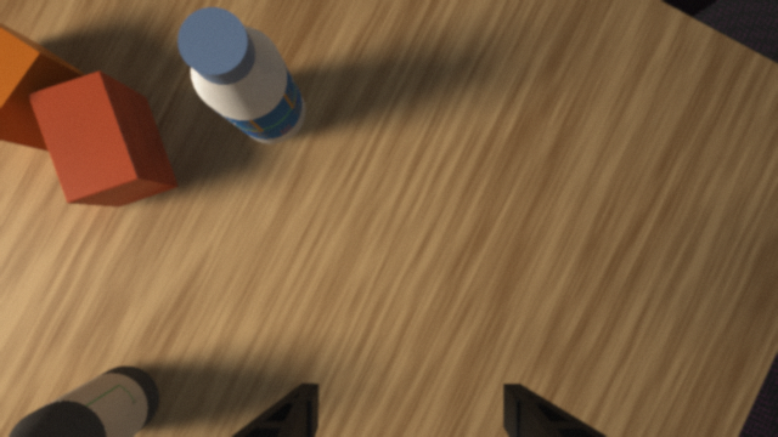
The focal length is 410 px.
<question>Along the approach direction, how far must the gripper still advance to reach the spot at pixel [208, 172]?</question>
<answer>5.4 in</answer>
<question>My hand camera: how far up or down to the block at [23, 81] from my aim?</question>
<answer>Up 5.6 in</answer>
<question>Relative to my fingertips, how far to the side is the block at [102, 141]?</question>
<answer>Left 6.7 in</answer>
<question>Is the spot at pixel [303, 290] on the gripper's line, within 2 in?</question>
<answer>No</answer>
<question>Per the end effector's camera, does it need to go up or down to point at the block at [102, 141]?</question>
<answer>Up</answer>
